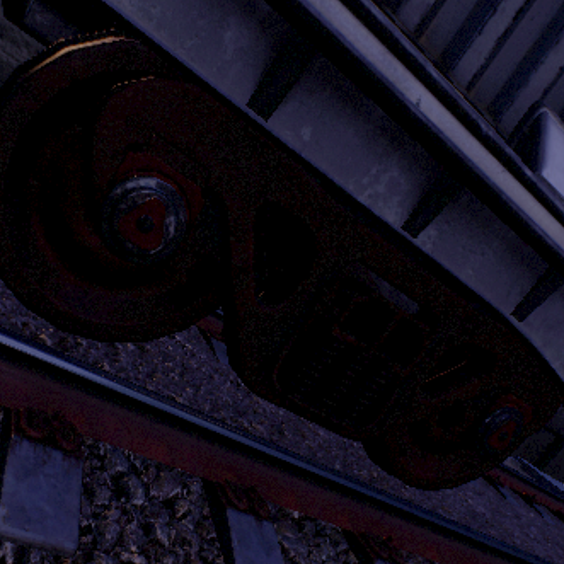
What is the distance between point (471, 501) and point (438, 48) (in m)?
3.87

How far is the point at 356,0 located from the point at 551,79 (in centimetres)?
97

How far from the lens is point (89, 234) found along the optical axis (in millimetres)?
1783

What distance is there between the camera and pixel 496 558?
2935mm

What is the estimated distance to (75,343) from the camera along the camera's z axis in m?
2.34

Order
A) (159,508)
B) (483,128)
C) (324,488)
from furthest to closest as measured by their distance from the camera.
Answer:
(324,488), (483,128), (159,508)

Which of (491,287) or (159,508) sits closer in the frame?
(159,508)

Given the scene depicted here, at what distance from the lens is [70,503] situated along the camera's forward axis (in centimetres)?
133

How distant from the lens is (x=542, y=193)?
6.55 feet

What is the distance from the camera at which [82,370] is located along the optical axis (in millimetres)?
1581

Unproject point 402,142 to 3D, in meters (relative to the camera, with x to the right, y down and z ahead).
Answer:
(0.36, -0.43, 1.87)

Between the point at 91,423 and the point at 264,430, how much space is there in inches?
56.3

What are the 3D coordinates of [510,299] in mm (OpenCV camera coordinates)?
(868, 86, 2330)

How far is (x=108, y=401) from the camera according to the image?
1.67m

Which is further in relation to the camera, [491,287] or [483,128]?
[491,287]

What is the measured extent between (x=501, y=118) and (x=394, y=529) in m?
1.73

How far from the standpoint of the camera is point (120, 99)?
149cm

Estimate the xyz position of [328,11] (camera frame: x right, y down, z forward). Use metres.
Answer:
(0.10, -0.67, 1.48)

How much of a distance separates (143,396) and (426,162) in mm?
1201

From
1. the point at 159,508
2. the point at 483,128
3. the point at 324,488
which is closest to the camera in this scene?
the point at 159,508

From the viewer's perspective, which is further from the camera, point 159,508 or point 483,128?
point 483,128

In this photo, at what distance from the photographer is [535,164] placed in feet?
6.59

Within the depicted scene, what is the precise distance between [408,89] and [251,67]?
444 mm
